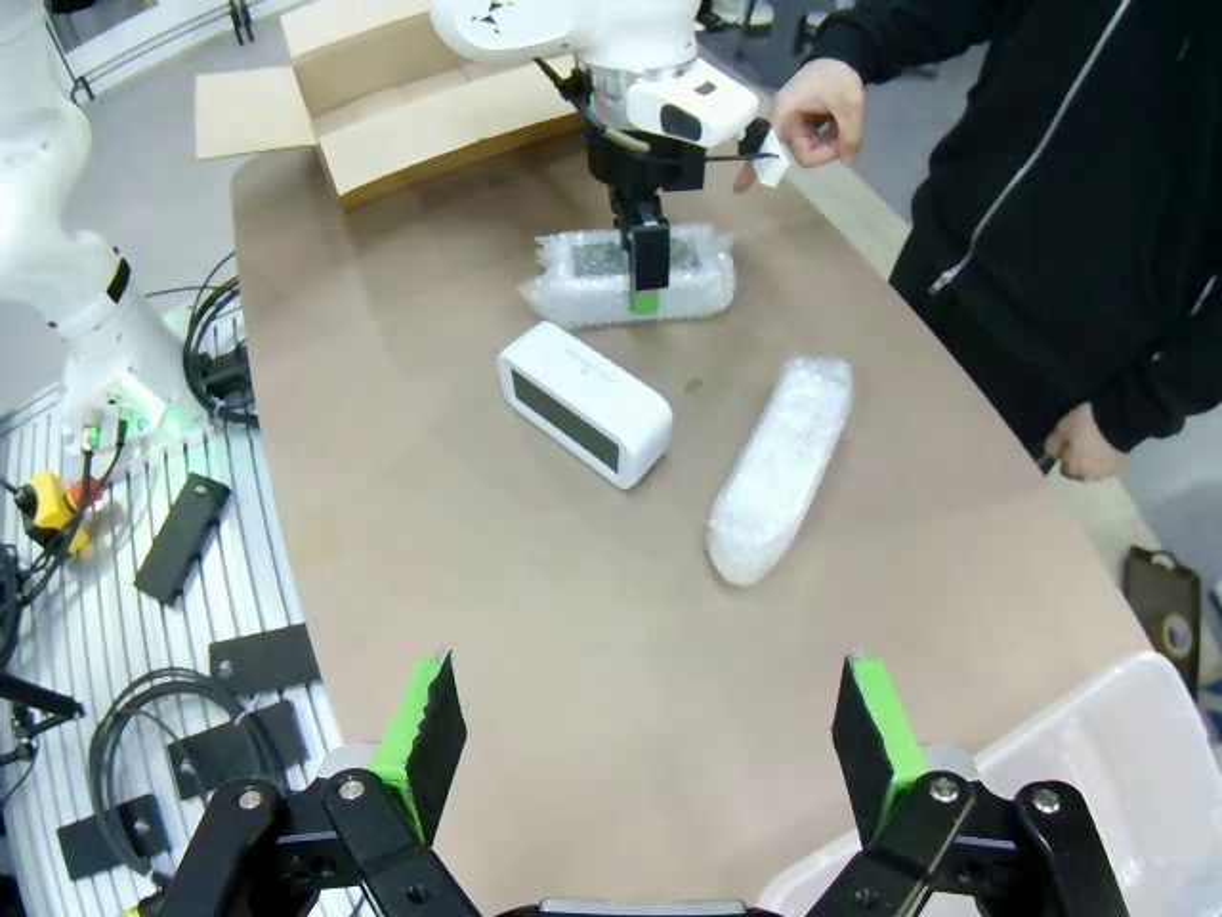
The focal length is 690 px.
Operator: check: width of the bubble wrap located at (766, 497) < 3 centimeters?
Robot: No.
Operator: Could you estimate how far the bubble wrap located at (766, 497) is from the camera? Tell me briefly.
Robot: From the viewpoint of this photo, the bubble wrap located at (766, 497) is 431 millimeters away.
